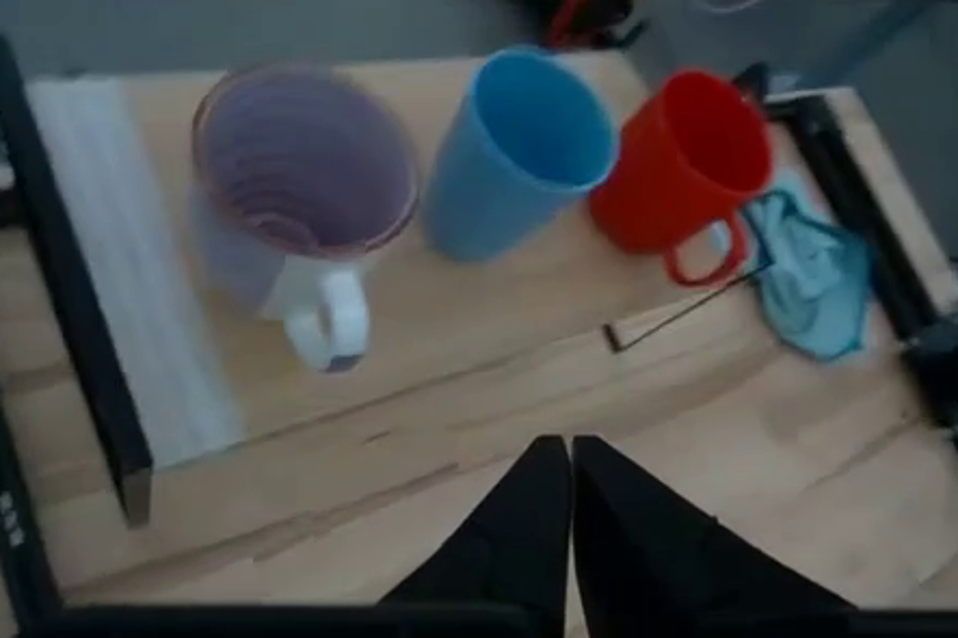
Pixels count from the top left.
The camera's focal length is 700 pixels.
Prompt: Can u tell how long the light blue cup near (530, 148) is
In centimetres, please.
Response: 11.5 centimetres

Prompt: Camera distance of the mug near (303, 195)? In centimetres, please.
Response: 34.3 centimetres

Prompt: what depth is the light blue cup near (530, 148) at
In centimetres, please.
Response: 37.2 centimetres

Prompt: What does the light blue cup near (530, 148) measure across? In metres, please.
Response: 0.063 metres

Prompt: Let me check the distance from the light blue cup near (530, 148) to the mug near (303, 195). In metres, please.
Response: 0.120 metres

